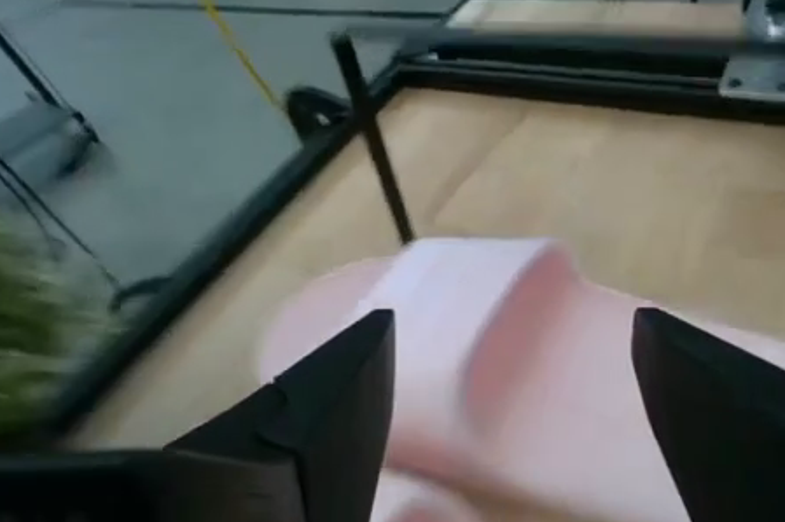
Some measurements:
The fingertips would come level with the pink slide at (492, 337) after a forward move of 8 cm.
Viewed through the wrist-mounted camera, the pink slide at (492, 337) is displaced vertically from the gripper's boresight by 5 cm down.
